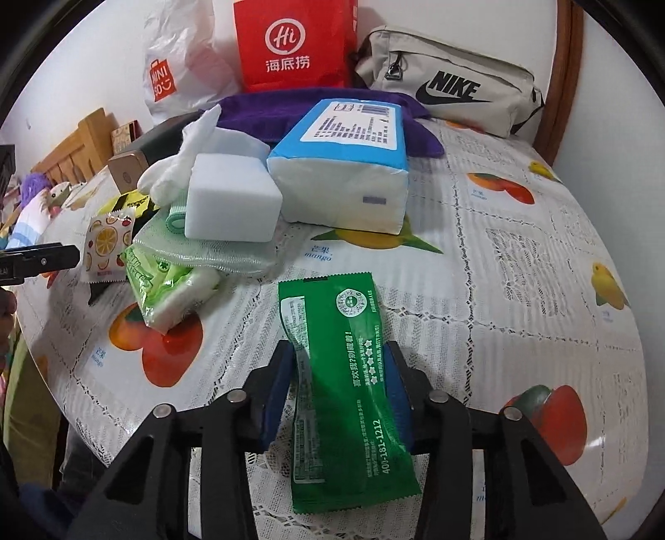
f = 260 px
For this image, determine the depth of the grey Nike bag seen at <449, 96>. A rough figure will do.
about 0.33m
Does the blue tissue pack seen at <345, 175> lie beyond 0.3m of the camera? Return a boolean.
false
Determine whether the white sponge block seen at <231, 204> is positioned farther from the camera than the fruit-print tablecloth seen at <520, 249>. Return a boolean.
false
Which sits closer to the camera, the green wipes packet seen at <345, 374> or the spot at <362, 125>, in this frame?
the green wipes packet seen at <345, 374>
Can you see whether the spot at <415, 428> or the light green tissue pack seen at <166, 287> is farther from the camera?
the light green tissue pack seen at <166, 287>
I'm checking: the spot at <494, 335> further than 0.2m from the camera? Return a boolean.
false
